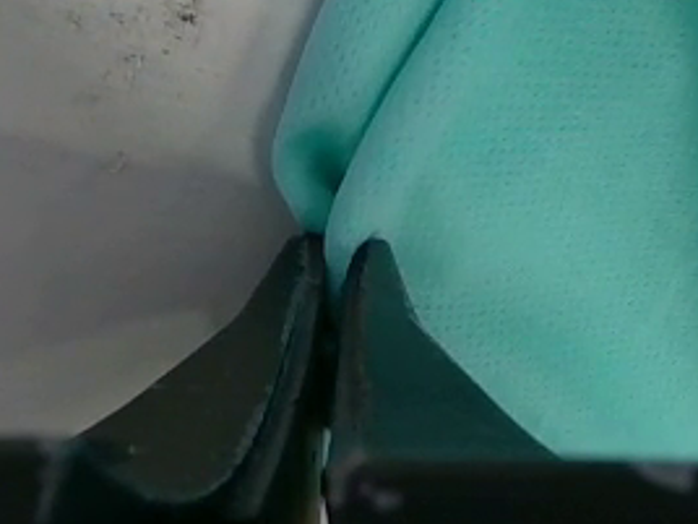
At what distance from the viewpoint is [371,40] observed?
0.132 meters

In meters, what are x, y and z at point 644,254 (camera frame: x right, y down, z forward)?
(0.048, -0.002, 0.164)

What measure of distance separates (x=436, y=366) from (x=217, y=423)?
0.023 meters

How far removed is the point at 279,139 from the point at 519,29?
0.037 metres

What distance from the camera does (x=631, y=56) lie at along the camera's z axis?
0.149 m

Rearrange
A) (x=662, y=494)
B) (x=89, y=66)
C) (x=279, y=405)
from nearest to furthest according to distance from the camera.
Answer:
(x=662, y=494)
(x=279, y=405)
(x=89, y=66)

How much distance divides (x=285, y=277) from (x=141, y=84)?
0.031m

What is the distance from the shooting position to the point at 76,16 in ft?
0.400

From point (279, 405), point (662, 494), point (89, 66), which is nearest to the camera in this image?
point (662, 494)

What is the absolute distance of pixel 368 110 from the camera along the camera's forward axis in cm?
13.8

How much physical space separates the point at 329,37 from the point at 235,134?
0.060 ft

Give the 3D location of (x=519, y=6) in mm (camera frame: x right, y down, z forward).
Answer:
(24, -36, 138)

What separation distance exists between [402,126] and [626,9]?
0.039 metres

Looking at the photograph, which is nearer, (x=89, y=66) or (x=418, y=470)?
(x=418, y=470)

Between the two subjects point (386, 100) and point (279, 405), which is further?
point (386, 100)

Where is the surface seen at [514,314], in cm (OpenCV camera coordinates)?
(2.6, 0.8, 16.2)

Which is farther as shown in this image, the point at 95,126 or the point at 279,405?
the point at 95,126

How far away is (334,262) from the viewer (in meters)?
0.133

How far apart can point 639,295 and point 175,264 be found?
3.00 inches

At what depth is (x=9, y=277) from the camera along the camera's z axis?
0.432ft

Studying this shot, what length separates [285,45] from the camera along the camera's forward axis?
135mm

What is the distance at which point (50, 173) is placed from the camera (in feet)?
0.421

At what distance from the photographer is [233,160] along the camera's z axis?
0.455ft
